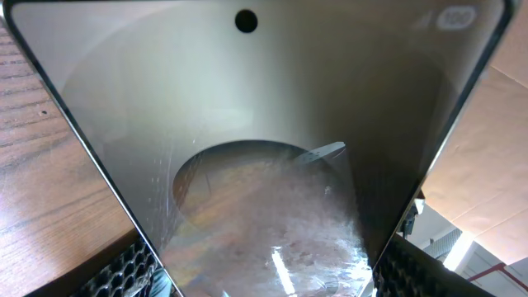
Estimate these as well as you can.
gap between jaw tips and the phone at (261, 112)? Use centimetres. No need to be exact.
6 cm
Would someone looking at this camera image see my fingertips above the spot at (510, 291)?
yes
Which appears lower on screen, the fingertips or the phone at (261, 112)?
the fingertips
